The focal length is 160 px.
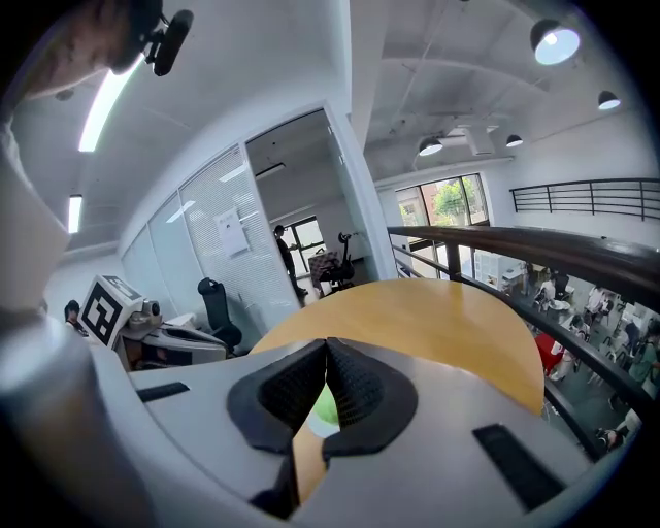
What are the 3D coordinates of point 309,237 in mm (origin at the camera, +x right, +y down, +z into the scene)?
(-650, -766, 4806)

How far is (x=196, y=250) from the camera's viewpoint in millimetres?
1580

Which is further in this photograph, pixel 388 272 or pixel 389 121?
pixel 389 121

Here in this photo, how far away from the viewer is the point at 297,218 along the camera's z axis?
4559 mm

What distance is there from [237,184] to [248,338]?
182.6 cm

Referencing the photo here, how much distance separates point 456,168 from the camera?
3.68 m

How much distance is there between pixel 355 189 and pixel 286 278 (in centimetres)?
109.2

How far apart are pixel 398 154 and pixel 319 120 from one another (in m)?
3.48

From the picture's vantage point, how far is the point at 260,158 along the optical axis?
3.07m

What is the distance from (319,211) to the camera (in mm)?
4490

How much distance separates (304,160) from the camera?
148.36 inches

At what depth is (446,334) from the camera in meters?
0.36

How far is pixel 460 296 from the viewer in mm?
488

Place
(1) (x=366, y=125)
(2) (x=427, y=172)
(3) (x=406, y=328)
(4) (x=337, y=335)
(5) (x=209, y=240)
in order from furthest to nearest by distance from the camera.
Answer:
(2) (x=427, y=172), (5) (x=209, y=240), (1) (x=366, y=125), (4) (x=337, y=335), (3) (x=406, y=328)

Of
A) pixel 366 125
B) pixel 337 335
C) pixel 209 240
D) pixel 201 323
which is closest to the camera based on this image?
pixel 337 335

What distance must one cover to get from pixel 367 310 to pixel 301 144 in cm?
391.5

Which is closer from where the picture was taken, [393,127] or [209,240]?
[209,240]

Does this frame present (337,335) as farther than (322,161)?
No

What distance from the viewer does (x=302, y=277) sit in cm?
472.1

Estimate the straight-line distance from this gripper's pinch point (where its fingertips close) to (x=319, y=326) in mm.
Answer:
605

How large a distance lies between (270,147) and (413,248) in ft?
15.78

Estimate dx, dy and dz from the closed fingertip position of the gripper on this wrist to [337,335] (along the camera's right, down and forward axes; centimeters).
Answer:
(3.4, 22.6, 45.0)

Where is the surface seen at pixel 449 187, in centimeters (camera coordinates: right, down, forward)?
(410.9, -260.4, 432.8)

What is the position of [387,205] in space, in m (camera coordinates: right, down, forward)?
(1.641, -1.638, 4.223)

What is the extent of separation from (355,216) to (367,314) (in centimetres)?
141.2

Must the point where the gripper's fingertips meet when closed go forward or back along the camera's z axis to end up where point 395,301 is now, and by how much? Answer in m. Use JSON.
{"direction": "forward", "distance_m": 0.545}

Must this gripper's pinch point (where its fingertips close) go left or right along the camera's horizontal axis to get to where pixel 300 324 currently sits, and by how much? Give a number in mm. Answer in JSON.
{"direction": "left", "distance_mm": 141}
